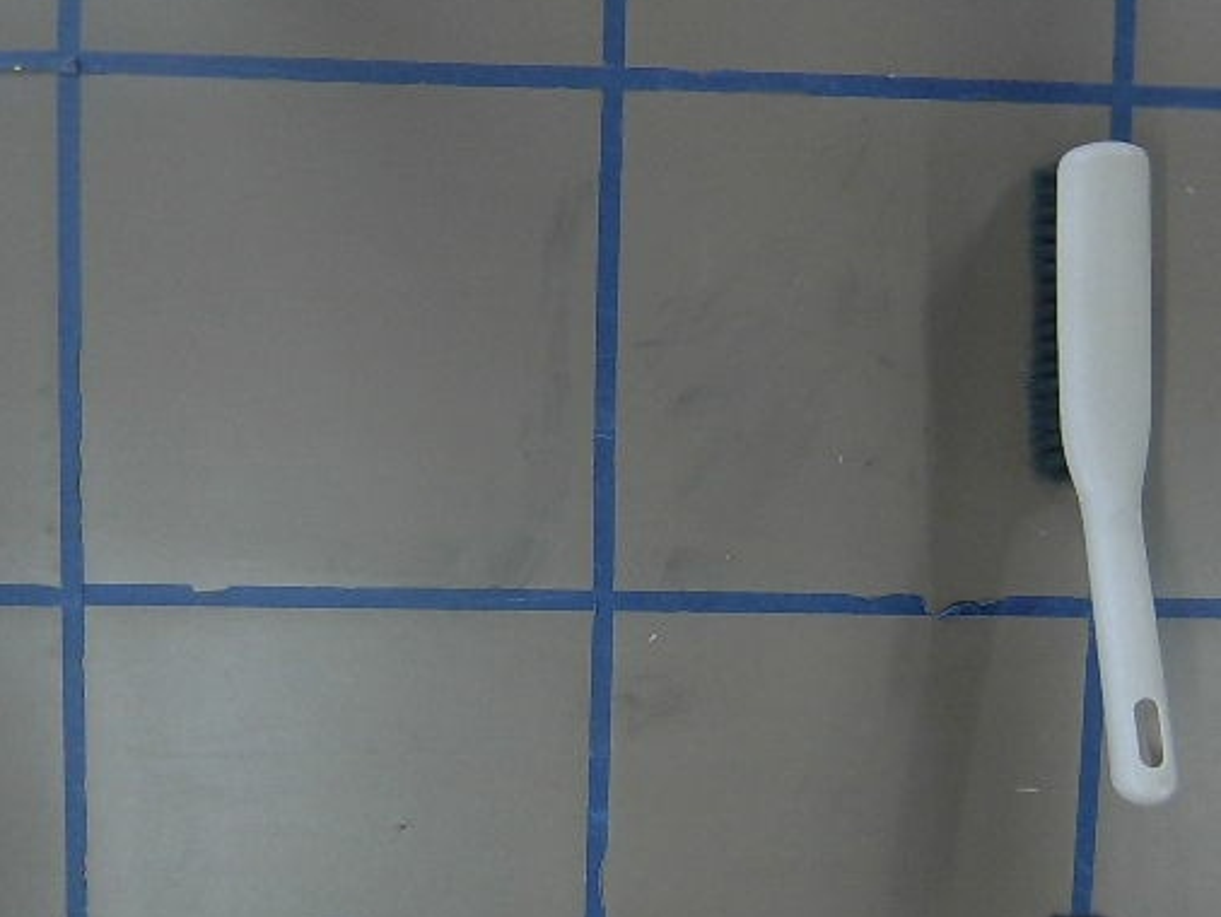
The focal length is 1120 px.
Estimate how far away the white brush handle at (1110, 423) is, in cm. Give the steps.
True size ≈ 28.1 cm
Endpoints: (1098, 143), (1128, 799)
Apparent size = √((1128 - 1098)² + (799 - 143)²) = 657 px
Distance = focal length · true size / apparent size = 1120 · 28.1 / 657 = 47.9 cm
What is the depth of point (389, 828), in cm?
53.4
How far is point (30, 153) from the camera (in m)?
0.50
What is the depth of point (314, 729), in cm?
52.8
